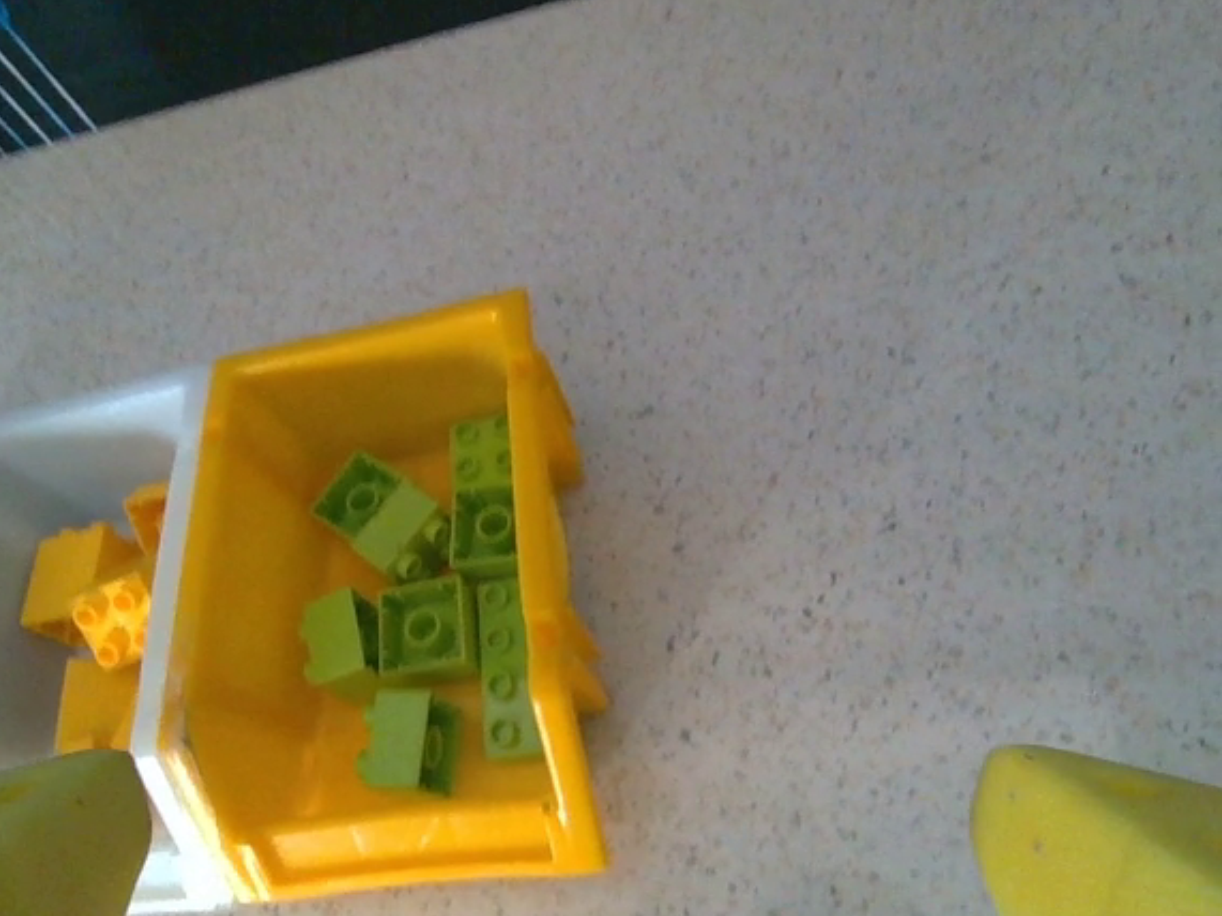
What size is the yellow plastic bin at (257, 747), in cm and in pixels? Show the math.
True size ≈ 17.9 cm
Opposite edges: (349, 331), (396, 882)
Apparent size = √((396 − 349)² + (882 − 331)²) = 553 px
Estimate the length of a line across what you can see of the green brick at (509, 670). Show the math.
True size ≈ 6.2 cm
Opposite edges: (504, 578), (514, 758)
Apparent size = √((514 − 504)² + (758 − 578)²) = 180 px
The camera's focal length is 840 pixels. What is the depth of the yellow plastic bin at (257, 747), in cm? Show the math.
Distance from the camera = focal length × true size ÷ apparent size = 840 × 17.9 ÷ 553 = 27.2 cm
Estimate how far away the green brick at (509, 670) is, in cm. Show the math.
Distance from the camera = focal length × true size ÷ apparent size = 840 × 6.2 ÷ 180 = 28.9 cm
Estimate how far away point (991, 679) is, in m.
0.261
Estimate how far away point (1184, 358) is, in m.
0.291
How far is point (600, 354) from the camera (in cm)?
35.8
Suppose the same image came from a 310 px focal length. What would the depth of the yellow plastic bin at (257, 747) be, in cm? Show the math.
Distance from the camera = focal length × true size ÷ apparent size = 310 × 17.9 ÷ 553 = 10.0 cm
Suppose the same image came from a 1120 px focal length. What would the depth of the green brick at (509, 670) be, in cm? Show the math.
Distance from the camera = focal length × true size ÷ apparent size = 1120 × 6.2 ÷ 180 = 38.6 cm
